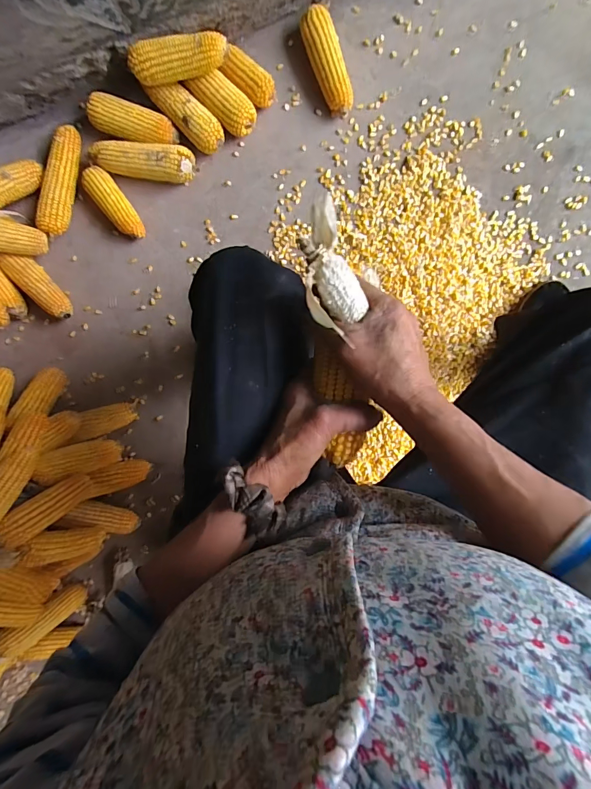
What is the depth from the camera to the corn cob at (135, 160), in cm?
74.1
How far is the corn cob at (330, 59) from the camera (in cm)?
71.8
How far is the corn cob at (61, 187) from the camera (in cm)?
75.5
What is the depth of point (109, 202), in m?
0.734
